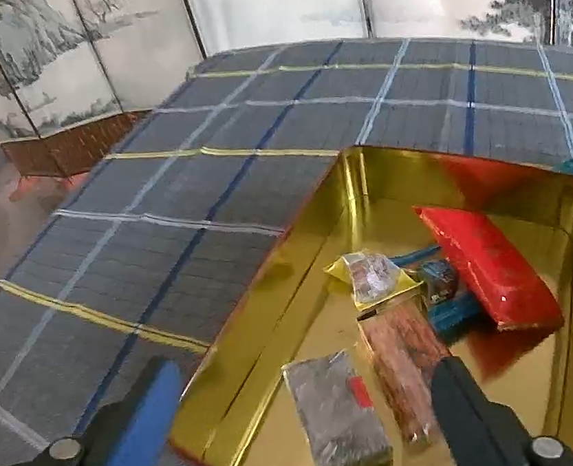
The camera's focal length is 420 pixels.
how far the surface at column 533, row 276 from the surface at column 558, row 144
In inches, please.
About 7.7 in.
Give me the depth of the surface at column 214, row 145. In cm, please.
That's 46.6 cm.
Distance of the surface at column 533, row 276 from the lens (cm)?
22.1 cm or so.
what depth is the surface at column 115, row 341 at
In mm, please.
Its depth is about 288 mm.
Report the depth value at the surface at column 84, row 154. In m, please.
That's 1.747 m.
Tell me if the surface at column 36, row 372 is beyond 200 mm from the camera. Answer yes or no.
Yes.
